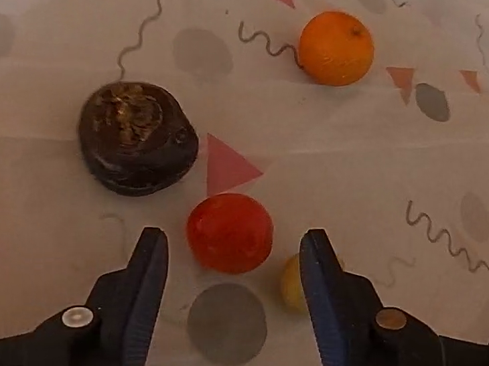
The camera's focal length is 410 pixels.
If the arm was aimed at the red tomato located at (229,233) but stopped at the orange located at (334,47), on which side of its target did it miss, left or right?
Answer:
Right.
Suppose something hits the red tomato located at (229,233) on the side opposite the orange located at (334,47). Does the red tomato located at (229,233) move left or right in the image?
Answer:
Right.
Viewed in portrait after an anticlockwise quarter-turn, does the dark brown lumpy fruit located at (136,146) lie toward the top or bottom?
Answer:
Bottom.
